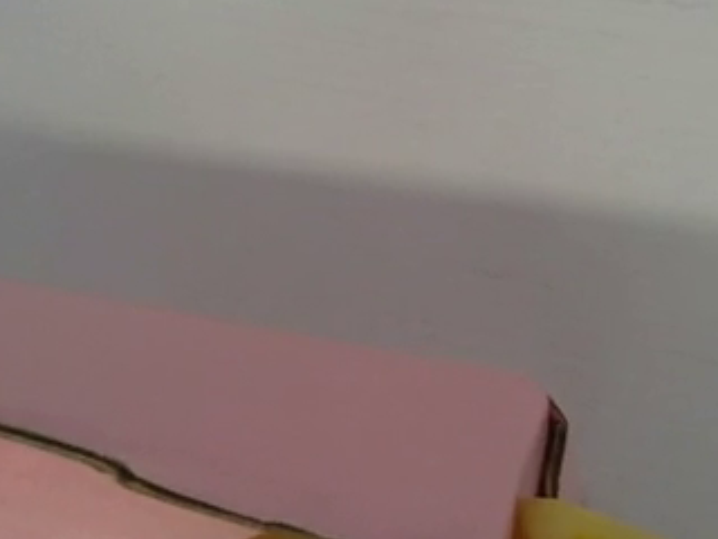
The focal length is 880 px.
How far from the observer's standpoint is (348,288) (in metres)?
0.223

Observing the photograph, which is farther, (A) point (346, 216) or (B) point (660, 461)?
(A) point (346, 216)

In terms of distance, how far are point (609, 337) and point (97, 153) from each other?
15.1cm

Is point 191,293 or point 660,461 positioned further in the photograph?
point 191,293

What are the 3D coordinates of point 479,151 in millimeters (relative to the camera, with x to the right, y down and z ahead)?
(32, -31, 227)

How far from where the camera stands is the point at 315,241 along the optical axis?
0.230 metres

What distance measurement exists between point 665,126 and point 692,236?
0.100 feet

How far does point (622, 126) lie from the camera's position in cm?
22.0

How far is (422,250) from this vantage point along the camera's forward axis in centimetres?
22.2

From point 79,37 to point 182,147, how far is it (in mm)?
57

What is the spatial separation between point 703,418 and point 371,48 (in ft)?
0.432

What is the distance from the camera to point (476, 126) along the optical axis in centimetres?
23.0

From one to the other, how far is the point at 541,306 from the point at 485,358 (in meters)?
0.018

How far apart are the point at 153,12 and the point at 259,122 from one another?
0.056m

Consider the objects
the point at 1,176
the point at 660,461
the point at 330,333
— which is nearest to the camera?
the point at 660,461

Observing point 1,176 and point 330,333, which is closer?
point 330,333

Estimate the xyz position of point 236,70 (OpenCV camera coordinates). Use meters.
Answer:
(-0.035, -0.058, 0.254)

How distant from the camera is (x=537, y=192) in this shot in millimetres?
219

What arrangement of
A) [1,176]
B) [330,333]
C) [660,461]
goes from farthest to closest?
[1,176] → [330,333] → [660,461]

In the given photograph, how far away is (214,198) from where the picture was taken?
9.49 inches

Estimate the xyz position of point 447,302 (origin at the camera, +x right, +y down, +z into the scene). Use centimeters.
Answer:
(2.2, 0.8, 21.6)

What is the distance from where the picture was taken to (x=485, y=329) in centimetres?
21.1

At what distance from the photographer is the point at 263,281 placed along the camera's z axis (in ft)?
0.753
